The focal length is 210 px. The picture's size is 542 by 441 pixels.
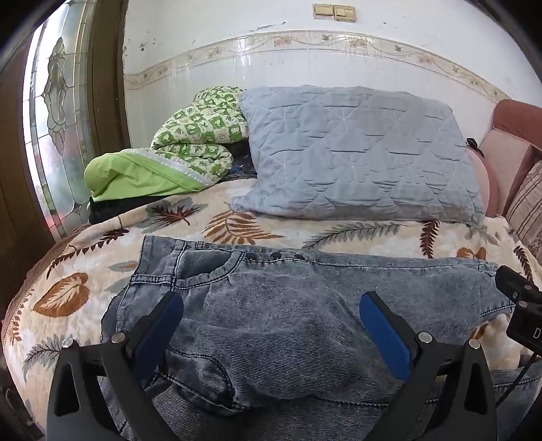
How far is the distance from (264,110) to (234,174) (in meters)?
0.194

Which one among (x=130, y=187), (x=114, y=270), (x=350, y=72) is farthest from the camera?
(x=350, y=72)

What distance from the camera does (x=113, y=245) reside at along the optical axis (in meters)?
0.346

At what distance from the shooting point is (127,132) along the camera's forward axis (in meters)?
0.811

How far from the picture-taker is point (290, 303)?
0.177 metres

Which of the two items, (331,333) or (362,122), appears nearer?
(331,333)

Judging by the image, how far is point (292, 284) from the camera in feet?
0.712

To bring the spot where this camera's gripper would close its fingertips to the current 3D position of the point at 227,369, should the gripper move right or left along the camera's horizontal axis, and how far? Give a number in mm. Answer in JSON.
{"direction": "left", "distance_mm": 29}

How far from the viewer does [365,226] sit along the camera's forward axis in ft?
1.273

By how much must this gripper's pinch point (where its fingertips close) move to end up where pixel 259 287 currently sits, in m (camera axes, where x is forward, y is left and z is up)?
(0.081, 0.011, -0.021)

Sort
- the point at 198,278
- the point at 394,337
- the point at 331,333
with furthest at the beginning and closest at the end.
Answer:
the point at 198,278 → the point at 331,333 → the point at 394,337

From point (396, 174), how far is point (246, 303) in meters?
0.381

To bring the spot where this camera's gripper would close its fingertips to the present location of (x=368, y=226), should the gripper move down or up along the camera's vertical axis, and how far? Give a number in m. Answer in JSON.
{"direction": "up", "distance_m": 0.048}

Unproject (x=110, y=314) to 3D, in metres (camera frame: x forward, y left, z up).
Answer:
(0.179, 0.190, -0.096)

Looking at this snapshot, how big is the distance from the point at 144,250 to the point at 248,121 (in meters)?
0.417

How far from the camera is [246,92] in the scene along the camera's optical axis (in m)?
0.506

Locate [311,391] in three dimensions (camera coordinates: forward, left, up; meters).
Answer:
(0.113, -0.029, -0.111)

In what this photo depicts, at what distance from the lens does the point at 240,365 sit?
12.3 cm

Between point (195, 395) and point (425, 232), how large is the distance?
474 mm

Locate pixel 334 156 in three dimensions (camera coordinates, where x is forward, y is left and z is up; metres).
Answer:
(0.393, -0.132, 0.157)

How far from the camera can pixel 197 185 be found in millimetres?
487

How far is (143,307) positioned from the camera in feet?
0.630

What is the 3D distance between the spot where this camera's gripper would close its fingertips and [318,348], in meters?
0.063

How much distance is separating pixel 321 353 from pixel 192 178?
0.466m

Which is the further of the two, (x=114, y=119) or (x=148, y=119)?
(x=148, y=119)

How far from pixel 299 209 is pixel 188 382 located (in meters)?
0.340
